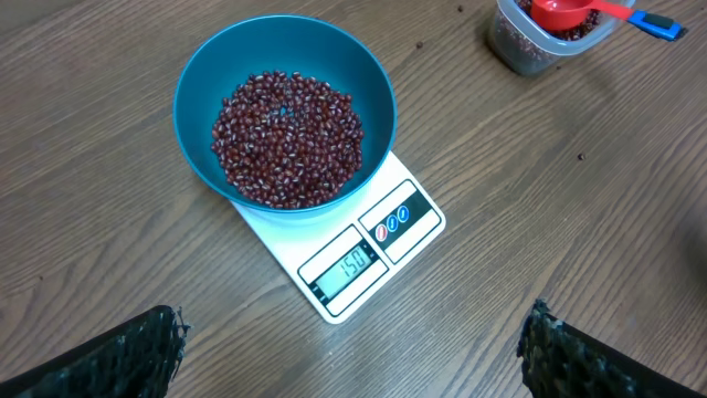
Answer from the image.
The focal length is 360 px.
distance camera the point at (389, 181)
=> about 13.8 inches
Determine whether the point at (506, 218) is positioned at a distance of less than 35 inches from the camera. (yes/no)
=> yes
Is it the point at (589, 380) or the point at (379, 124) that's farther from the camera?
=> the point at (379, 124)
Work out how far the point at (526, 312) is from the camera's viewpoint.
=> about 14.0 inches
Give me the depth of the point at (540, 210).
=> about 15.3 inches
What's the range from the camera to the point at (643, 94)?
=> about 17.9 inches
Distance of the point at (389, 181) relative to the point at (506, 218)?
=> about 5.4 inches
